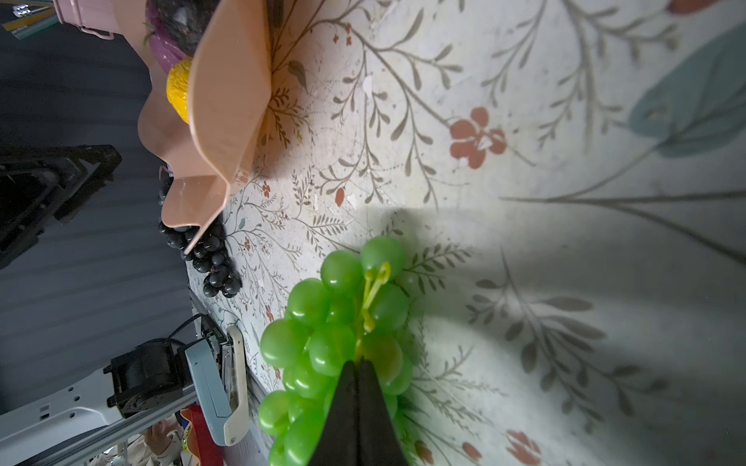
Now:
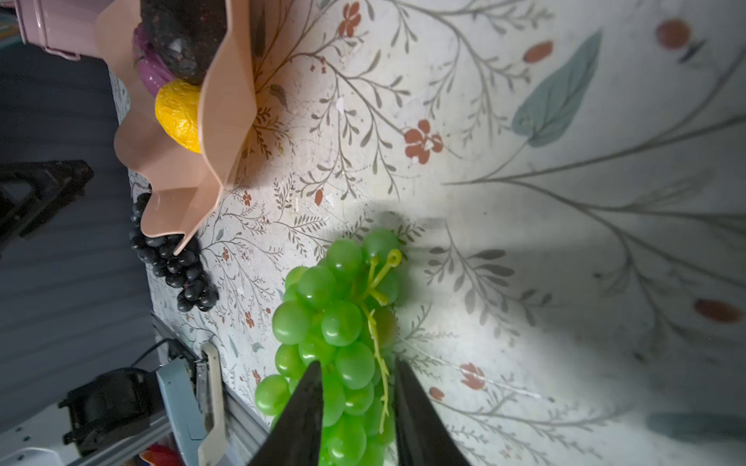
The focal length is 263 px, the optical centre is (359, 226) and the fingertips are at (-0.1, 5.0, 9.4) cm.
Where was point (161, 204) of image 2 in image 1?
[185, 190]
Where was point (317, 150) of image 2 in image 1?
[339, 141]
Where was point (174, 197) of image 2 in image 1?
[199, 183]
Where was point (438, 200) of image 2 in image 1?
[492, 219]
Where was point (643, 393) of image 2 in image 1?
out of view
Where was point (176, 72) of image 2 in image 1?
[185, 48]
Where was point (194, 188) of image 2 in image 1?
[213, 176]
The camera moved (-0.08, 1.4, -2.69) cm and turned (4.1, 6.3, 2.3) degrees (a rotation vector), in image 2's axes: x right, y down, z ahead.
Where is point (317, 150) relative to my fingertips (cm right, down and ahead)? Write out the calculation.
In image 1: (339, 141)
Lens distortion: small, but non-square pixels can throw off triangulation
Depth ~ 17.0 cm
Right of the camera ~ -2.7 cm
Down from the camera ~ -4.6 cm
From the fingertips = (right, down, depth) - fingertips = (-2.7, -4.6, 17.0) - (-0.1, 5.0, 9.4) = (-2.6, -9.6, 7.6) cm
If I closed now, would that point be between the fingertips? no
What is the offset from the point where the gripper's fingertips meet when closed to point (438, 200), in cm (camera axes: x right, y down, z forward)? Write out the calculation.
In image 1: (492, 219)
Lens distortion: small
Without the rotation = (492, 219) rotated by (-4.1, -6.3, -2.3) degrees = (457, 233)
Disparity in y = 233 - 200 = 33 px
Pixels from centre = 233 - 226 = 7 px
Depth = (focal length * move down - pixels from centre * move ahead) / disparity = (263 * 1.4 - 7 * (-2.69)) / 33 = (368.2 - (-18.83)) / 33 = 387.03 / 33 = 11.7 cm
Right of the camera = (x - centre x) * depth / focal length = (438 - 359) * 11.7 / 263 = 3.5 cm
Down from the camera = (y - centre y) * depth / focal length = (200 - 226) * 11.7 / 263 = -1.2 cm
From the fingertips = (right, down, depth) - fingertips = (3.5, -1.2, 11.7) - (-0.1, 5.0, 9.4) = (3.6, -6.2, 2.3) cm
If I closed now, would that point be between the fingertips? no
